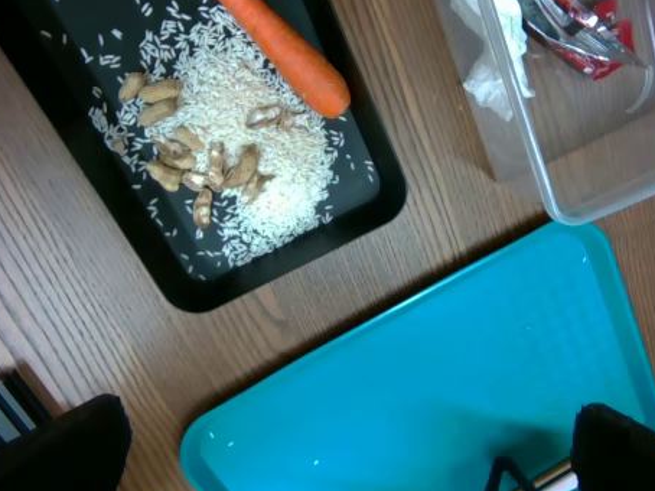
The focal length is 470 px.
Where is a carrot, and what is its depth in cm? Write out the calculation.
Location: (310, 74)
Edge pixels: (271, 61), (299, 36)
Size in pixels = sqrt((299 - 271)^2 + (61 - 36)^2) = 38 px
Actual size: about 2.4 cm
Distance from the camera = focal length * actual size / size in pixels = 470 * 2.4 / 38 = 29.7 cm
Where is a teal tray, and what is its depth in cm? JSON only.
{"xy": [452, 386], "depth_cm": 42.8}
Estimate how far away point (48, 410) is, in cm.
37.0
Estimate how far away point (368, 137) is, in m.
0.346
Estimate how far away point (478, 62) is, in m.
0.328
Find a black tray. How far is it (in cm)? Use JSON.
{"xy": [201, 283], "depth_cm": 36.0}
